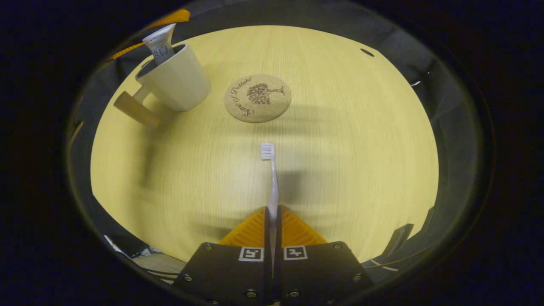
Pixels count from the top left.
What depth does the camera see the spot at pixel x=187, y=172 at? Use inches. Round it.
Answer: 6 in.
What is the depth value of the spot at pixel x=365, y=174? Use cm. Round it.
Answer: 15 cm.
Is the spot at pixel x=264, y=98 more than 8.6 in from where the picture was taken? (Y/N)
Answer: N.
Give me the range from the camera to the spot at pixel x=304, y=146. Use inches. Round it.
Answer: 6 in.
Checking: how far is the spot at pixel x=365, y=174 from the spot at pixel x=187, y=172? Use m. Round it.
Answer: 0.23 m.
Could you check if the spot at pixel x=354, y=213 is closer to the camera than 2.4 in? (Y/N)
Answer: N.
